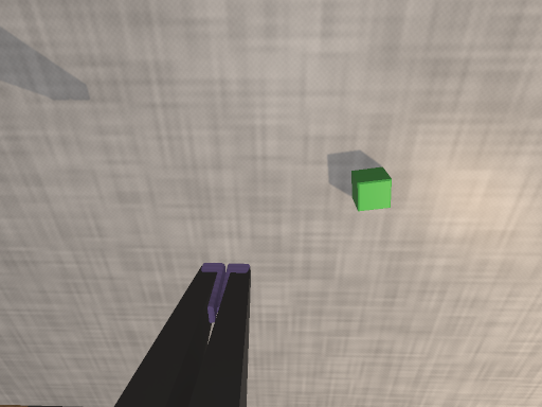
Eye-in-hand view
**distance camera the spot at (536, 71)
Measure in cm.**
15.1

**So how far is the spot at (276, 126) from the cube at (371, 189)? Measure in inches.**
2.4

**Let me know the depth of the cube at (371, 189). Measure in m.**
0.165

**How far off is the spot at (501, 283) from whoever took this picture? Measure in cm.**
21.8

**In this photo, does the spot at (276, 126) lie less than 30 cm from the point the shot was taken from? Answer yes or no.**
Yes

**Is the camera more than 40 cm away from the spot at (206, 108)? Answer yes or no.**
No

